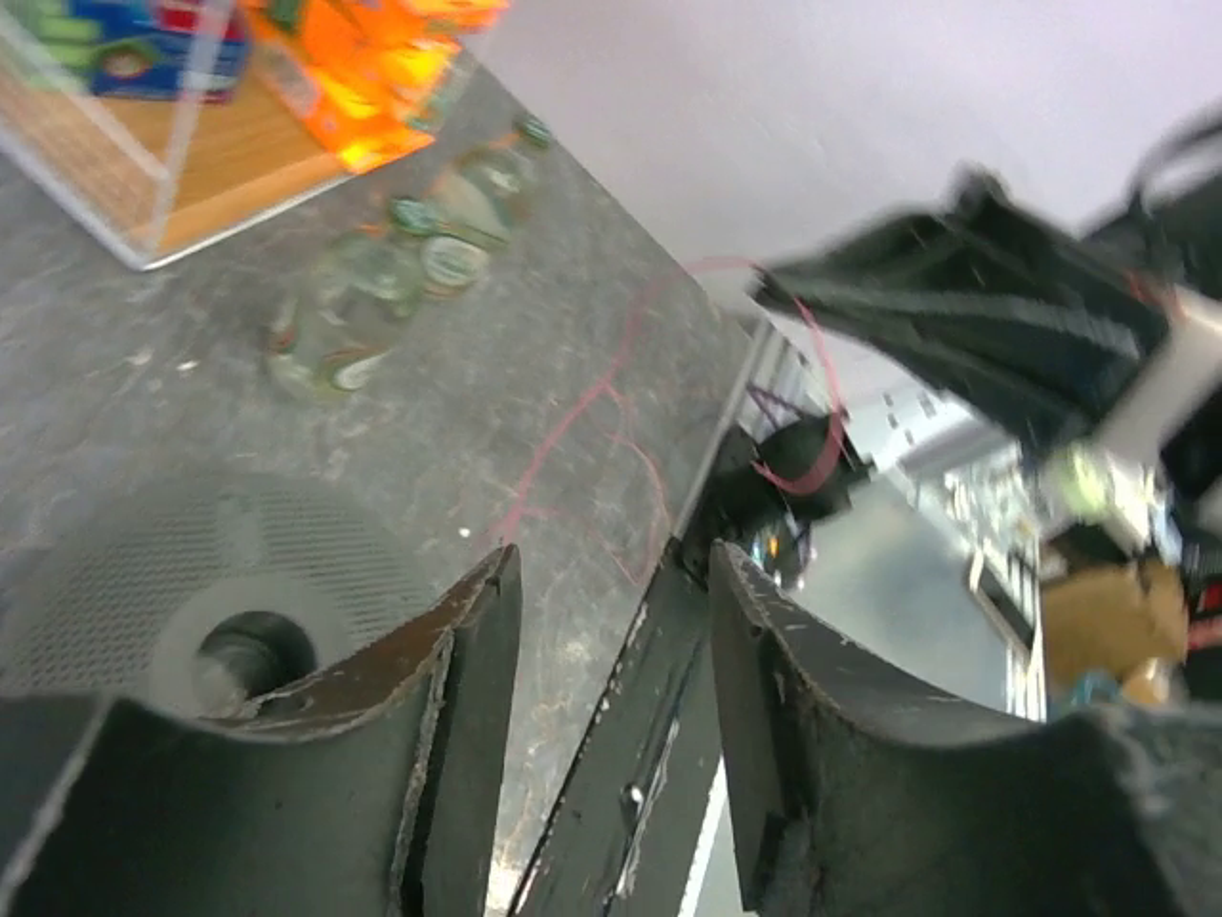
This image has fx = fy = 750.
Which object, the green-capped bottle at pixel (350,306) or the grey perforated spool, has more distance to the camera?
The green-capped bottle
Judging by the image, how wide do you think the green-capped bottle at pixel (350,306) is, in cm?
5.9 cm
